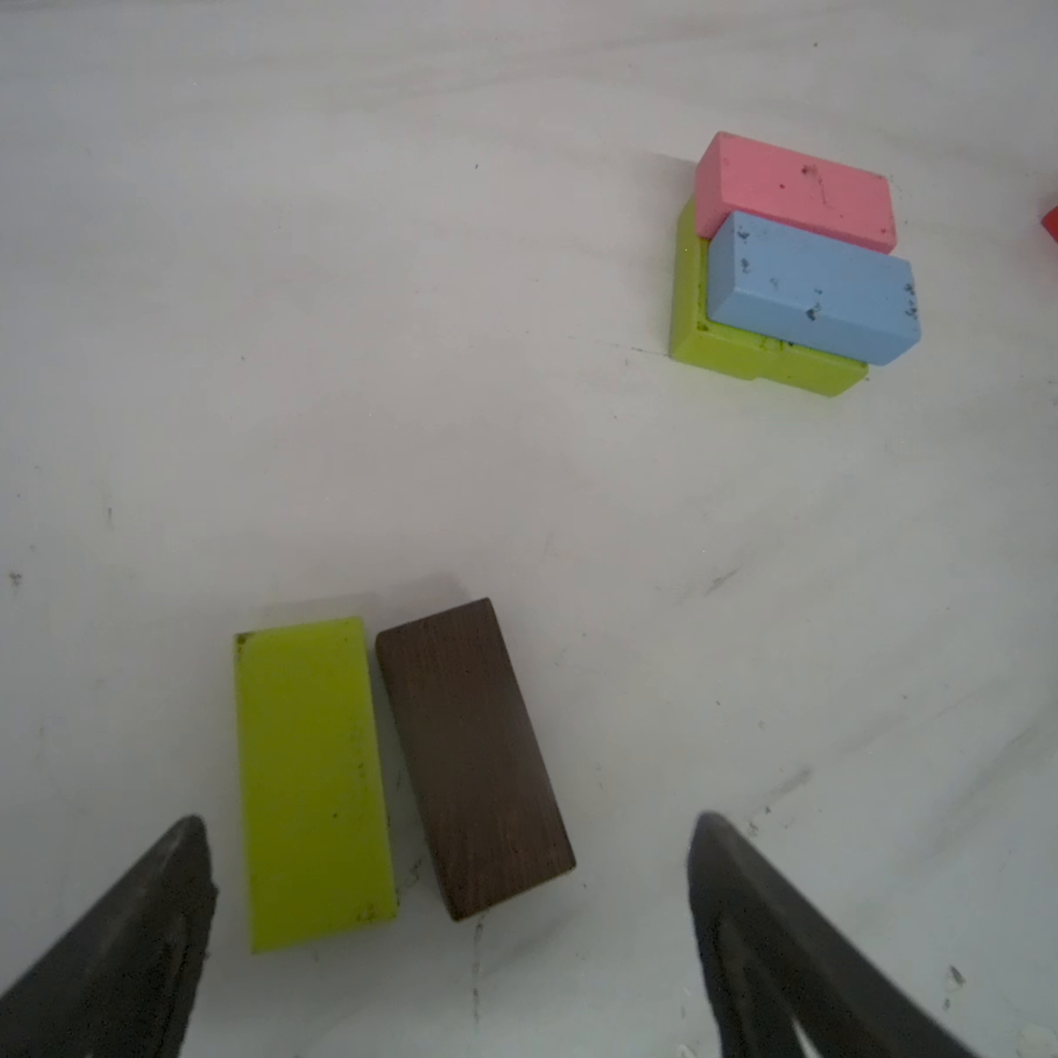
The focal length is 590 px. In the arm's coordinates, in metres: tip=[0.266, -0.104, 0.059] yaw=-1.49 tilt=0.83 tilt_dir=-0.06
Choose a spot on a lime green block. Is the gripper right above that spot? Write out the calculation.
Lime green block: pixel (316, 831)
Where the gripper would land: (421, 828)
Gap right in the picture ≈ -0.022 m
Gap up in the picture ≈ 0.000 m
Picture right, in the arm's axes = (cos(yaw), sin(yaw)) = (cos(-1.49), sin(-1.49)) = (0.081, -0.997)
Picture up, in the arm's axes = (-sin(yaw), cos(yaw)) = (0.997, 0.081)
Move = gap right × picture right + gap up × picture up = -0.022 × (0.081, -0.997) + 0.000 × (0.997, 0.081) = (-0.002, 0.022) m
Goal = tip + move = (0.266, -0.104) + (-0.002, 0.022) = (0.264, -0.082) m
Length of the move = √((-0.002)² + 0.022²) = 0.022 m
Lined up (within 0.02 m)? 0.022 ≥ 0.02, so no
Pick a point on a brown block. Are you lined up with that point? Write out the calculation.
Brown block: pixel (458, 707)
Where the gripper would land: (421, 828)
Gap right in the picture ≈ 0.008 m
Gap up in the picture ≈ 0.023 m
Picture right, in the arm's axes = (cos(yaw), sin(yaw)) = (cos(-1.49), sin(-1.49)) = (0.081, -0.997)
Picture up, in the arm's axes = (-sin(yaw), cos(yaw)) = (0.997, 0.081)
Move = gap right × picture right + gap up × picture up = 0.008 × (0.081, -0.997) + 0.023 × (0.997, 0.081) = (0.024, -0.006) m
Goal = tip + move = (0.266, -0.104) + (0.024, -0.006) = (0.290, -0.110) m
Length of the move = √(0.024² + (-0.006)²) = 0.025 m
Lined up (within 0.02 m)? 0.025 ≥ 0.02, so no
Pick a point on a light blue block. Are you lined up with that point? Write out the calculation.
Light blue block: pixel (816, 292)
Where the gripper would land: (421, 828)
Gap right in the picture ≈ 0.115 m
Gap up in the picture ≈ 0.132 m
Picture right, in the arm's axes = (cos(yaw), sin(yaw)) = (cos(-1.49), sin(-1.49)) = (0.081, -0.997)
Picture up, in the arm's axes = (-sin(yaw), cos(yaw)) = (0.997, 0.081)
Move = gap right × picture right + gap up × picture up = 0.115 × (0.081, -0.997) + 0.132 × (0.997, 0.081) = (0.141, -0.104) m
Goal = tip + move = (0.266, -0.104) + (0.141, -0.104) = (0.407, -0.208) m
Length of the move = √(0.141² + (-0.104)²) = 0.175 m
Lined up (within 0.02 m)? 0.175 ≥ 0.02, so no
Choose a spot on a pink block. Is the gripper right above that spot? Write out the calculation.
Pink block: pixel (823, 196)
Where the gripper would land: (421, 828)
Gap right in the picture ≈ 0.125 m
Gap up in the picture ≈ 0.167 m
Picture right, in the arm's axes = (cos(yaw), sin(yaw)) = (cos(-1.49), sin(-1.49)) = (0.081, -0.997)
Picture up, in the arm's axes = (-sin(yaw), cos(yaw)) = (0.997, 0.081)
Move = gap right × picture right + gap up × picture up = 0.125 × (0.081, -0.997) + 0.167 × (0.997, 0.081) = (0.177, -0.111) m
Goal = tip + move = (0.266, -0.104) + (0.177, -0.111) = (0.443, -0.215) m
Length of the move = √(0.177² + (-0.111)²) = 0.209 m
Lined up (within 0.02 m)? 0.209 ≥ 0.02, so no
